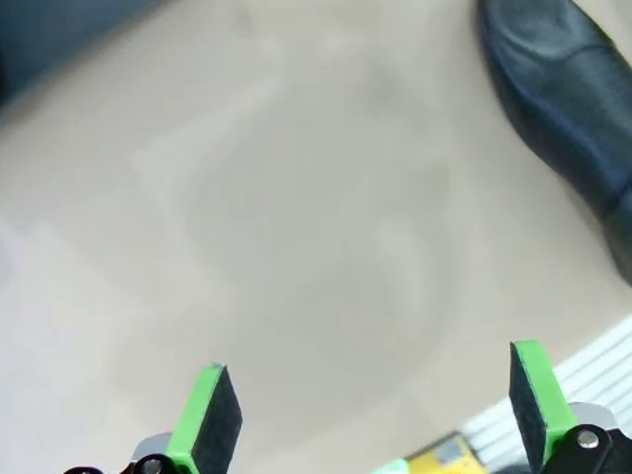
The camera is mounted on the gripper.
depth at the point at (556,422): 94 millimetres
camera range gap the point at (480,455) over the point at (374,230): 244 millimetres
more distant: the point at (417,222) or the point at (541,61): the point at (417,222)
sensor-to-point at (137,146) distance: 304 millimetres
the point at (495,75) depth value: 287 millimetres
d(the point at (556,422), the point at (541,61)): 228 millimetres
